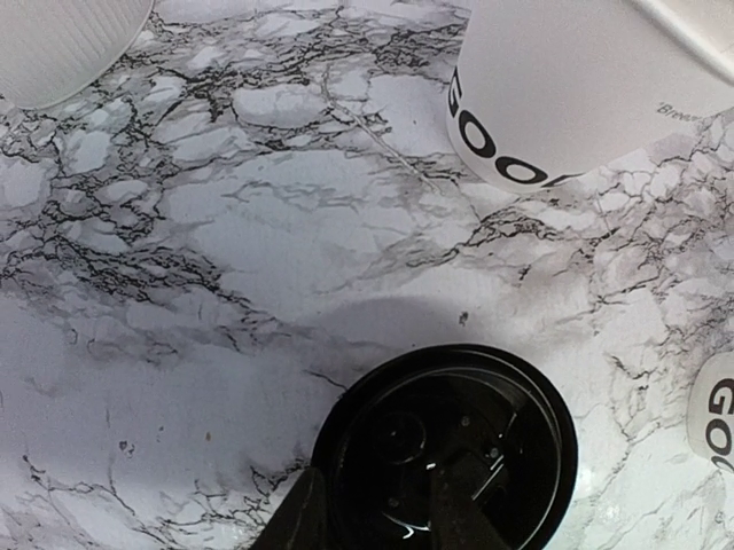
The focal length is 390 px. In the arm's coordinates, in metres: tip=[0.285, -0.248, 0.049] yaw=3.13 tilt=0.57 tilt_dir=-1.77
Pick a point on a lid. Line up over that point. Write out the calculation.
Lid: at (467, 413)
Spot straight below the gripper: (374, 472)
Offset right in the image ≈ 0.029 m
Offset up in the image ≈ 0.015 m
Image right, in the arm's axes = (cos(yaw), sin(yaw)) = (cos(3.13), sin(3.13)) = (-1.000, 0.012)
Image up, in the arm's axes = (-sin(yaw), cos(yaw)) = (-0.012, -1.000)
Move = offset right × image right + offset up × image up = 0.029 × (-1.000, 0.012) + 0.015 × (-0.012, -1.000) = (-0.029, -0.015) m
New position = tip + move = (0.285, -0.248) + (-0.029, -0.015) = (0.256, -0.263) m
Distance to move = √((-0.029)² + (-0.015)²) = 0.033 m
Lined up before the move (within 0.02 m)? 0.033 ≥ 0.02, so no
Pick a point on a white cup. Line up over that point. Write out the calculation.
White cup: at (567, 85)
Spot straight below the gripper: (374, 472)
Offset right in the image ≈ 0.043 m
Offset up in the image ≈ 0.096 m
Image right, in the arm's axes = (cos(yaw), sin(yaw)) = (cos(3.13), sin(3.13)) = (-1.000, 0.012)
Image up, in the arm's axes = (-sin(yaw), cos(yaw)) = (-0.012, -1.000)
Move = offset right × image right + offset up × image up = 0.043 × (-1.000, 0.012) + 0.096 × (-0.012, -1.000) = (-0.044, -0.095) m
New position = tip + move = (0.285, -0.248) + (-0.044, -0.095) = (0.241, -0.343) m
Distance to move = √((-0.044)² + (-0.095)²) = 0.105 m
Lined up before the move (within 0.02 m)? 0.105 ≥ 0.02, so no
